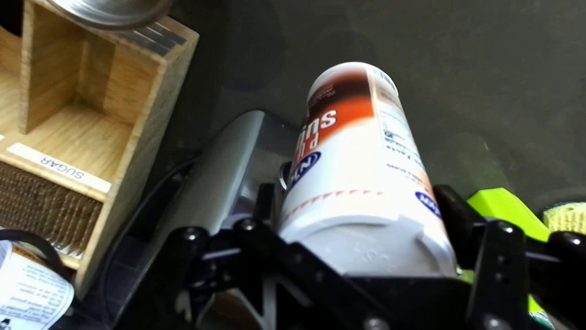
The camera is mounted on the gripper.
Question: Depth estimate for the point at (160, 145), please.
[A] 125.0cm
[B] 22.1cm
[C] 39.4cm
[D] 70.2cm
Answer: [C]

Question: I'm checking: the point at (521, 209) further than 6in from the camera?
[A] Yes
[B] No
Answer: [A]

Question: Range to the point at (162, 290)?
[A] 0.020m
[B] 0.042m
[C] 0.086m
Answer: [C]

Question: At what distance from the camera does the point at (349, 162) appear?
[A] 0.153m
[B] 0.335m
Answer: [A]

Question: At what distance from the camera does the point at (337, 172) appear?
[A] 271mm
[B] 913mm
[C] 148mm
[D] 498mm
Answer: [C]

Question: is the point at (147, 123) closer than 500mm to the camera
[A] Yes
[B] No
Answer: [A]

